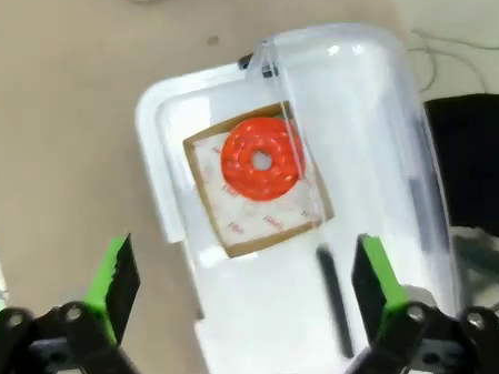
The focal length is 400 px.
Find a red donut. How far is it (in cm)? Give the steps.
Position in the image: (261, 134)
Opposite edges: (246, 120), (269, 200)
Span in pixels = √((269 − 246)² + (200 − 120)²) = 83 px
Real span ≈ 9.0 cm
Distance from the camera = focal length × real span / span in pixels = 400 × 9.0 / 83 = 43.4 cm
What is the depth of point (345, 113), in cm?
46.1
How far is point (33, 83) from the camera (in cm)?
47.3
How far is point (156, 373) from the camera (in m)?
0.450
